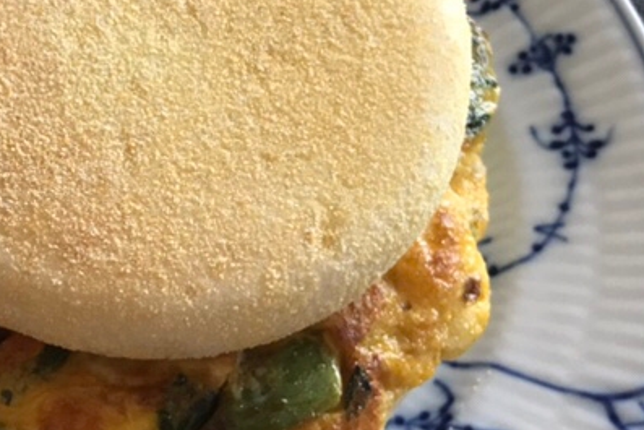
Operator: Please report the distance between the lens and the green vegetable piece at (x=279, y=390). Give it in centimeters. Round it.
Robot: about 27 cm
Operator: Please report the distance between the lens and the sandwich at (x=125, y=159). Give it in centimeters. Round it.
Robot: about 26 cm
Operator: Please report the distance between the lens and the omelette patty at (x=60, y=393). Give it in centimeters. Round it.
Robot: about 26 cm
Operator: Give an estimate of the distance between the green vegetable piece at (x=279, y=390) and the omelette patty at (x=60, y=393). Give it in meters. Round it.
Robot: about 0.03 m
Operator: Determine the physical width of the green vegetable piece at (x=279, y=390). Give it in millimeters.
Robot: about 12 mm
